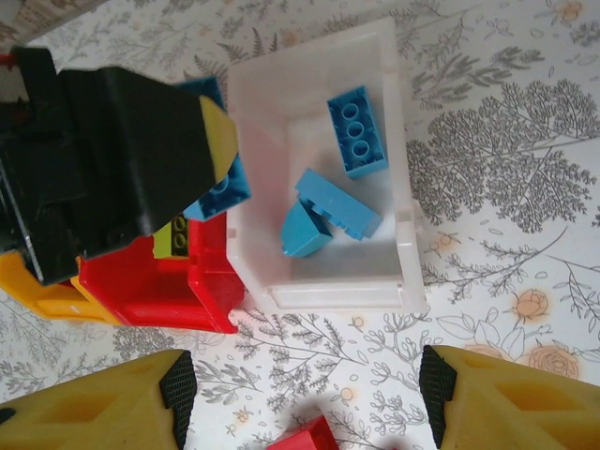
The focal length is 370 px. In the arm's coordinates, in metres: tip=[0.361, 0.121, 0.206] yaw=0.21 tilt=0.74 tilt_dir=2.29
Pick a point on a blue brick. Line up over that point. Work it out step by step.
Blue brick: pixel (359, 141)
Where the gripper would land: (412, 319)
Offset right in the picture ≈ -0.024 m
Offset up in the picture ≈ 0.131 m
Picture right, in the arm's axes = (cos(yaw), sin(yaw)) = (cos(0.21), sin(0.21)) = (0.978, 0.208)
Picture up, in the arm's axes = (-sin(yaw), cos(yaw)) = (-0.208, 0.978)
Move = offset right · picture right + offset up · picture up = -0.024 · (0.978, 0.208) + 0.131 · (-0.208, 0.978) = (-0.051, 0.123) m
Target = tip + move = (0.361, 0.121) + (-0.051, 0.123) = (0.310, 0.244) m
Length of the move = √((-0.051)² + 0.123²) = 0.133 m
Already lined up (within 0.02 m)? 0.133 ≥ 0.02, so no
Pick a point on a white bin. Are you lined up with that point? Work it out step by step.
White bin: pixel (282, 89)
Where the gripper would land: (412, 319)
Offset right in the picture ≈ -0.077 m
Offset up in the picture ≈ 0.174 m
Picture right, in the arm's axes = (cos(yaw), sin(yaw)) = (cos(0.21), sin(0.21)) = (0.978, 0.208)
Picture up, in the arm's axes = (-sin(yaw), cos(yaw)) = (-0.208, 0.978)
Move = offset right · picture right + offset up · picture up = -0.077 · (0.978, 0.208) + 0.174 · (-0.208, 0.978) = (-0.111, 0.154) m
Target = tip + move = (0.361, 0.121) + (-0.111, 0.154) = (0.250, 0.275) m
Length of the move = √((-0.111)² + 0.154²) = 0.190 m
Lined up (within 0.02 m)? 0.190 ≥ 0.02, so no
